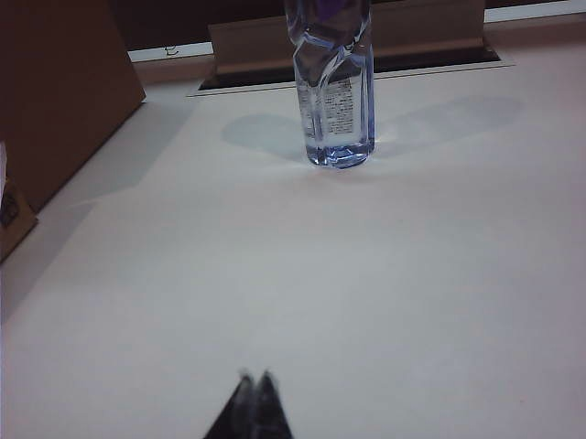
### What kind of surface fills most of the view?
It is a plain, smooth white surface, like a tabletop.

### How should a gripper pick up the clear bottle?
Grip it gently around its sides and keep it upright, so it isn't crushed or tipped over.

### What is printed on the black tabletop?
The tabletop is white, not black, and looks plain.

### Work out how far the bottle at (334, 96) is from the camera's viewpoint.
32.1cm

